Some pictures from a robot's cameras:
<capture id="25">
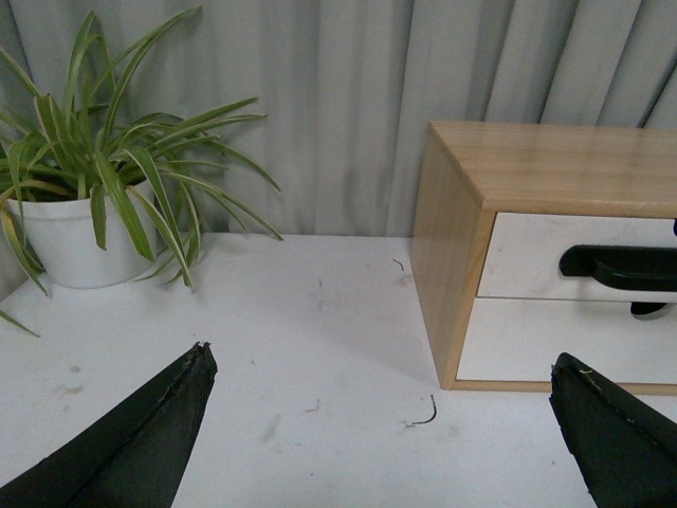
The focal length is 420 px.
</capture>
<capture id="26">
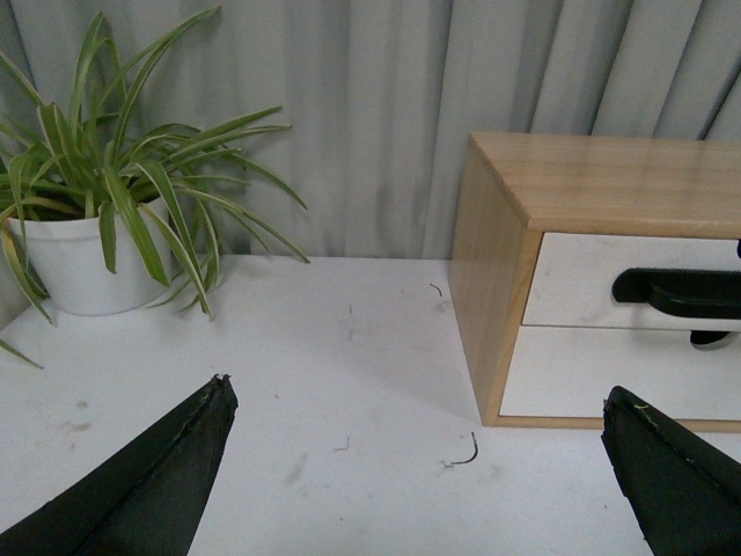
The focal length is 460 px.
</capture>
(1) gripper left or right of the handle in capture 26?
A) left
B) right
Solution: A
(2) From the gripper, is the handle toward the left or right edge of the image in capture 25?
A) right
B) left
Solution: A
